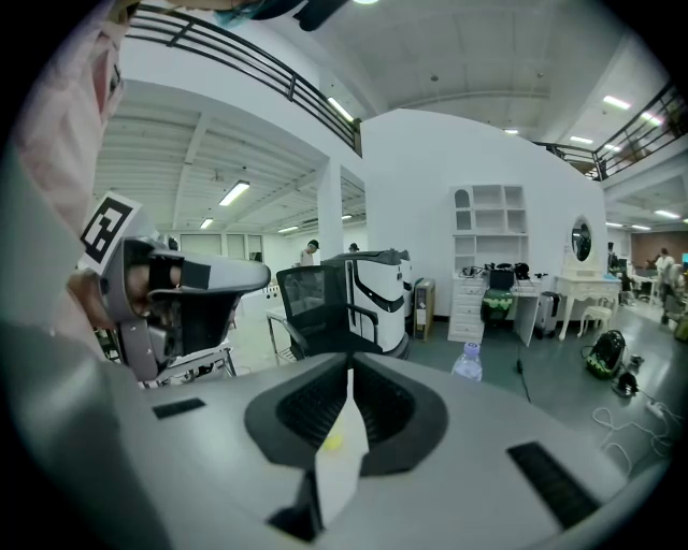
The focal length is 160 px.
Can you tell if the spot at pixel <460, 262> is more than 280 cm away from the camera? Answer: no
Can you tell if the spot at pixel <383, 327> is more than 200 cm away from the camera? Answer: no
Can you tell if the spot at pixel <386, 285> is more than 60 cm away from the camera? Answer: yes
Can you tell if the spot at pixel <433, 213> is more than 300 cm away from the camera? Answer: no
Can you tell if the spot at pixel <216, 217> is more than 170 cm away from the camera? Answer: yes
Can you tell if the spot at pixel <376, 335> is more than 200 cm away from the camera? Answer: no
